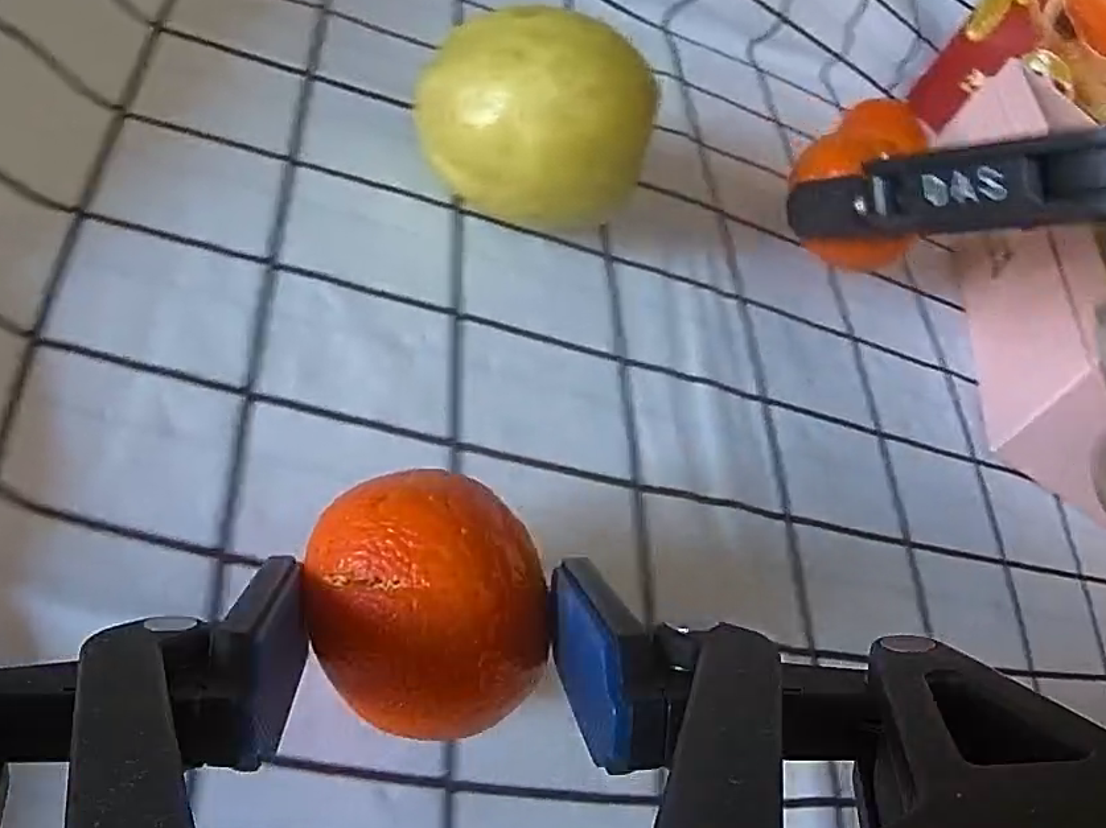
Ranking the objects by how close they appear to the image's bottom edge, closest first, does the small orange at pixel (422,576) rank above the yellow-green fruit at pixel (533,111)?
yes
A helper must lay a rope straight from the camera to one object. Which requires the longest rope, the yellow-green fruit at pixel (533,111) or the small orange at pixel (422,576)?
the yellow-green fruit
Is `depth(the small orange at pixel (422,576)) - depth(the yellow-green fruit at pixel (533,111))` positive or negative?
negative
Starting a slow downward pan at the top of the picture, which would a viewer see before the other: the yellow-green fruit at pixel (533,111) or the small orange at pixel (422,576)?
the yellow-green fruit
